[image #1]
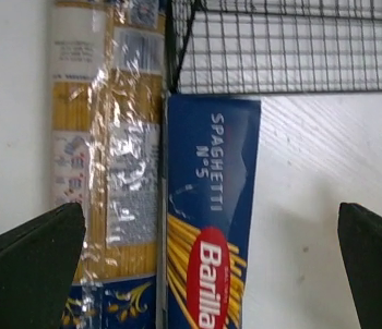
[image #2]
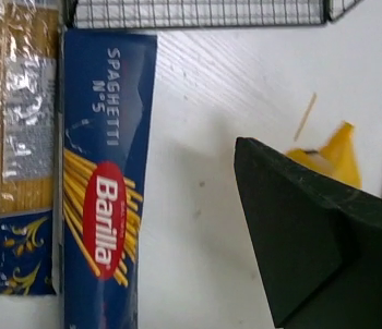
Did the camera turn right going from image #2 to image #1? No.
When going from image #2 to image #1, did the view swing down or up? Up.
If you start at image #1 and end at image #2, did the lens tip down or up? Down.
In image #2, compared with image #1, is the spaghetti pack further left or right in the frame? Left.
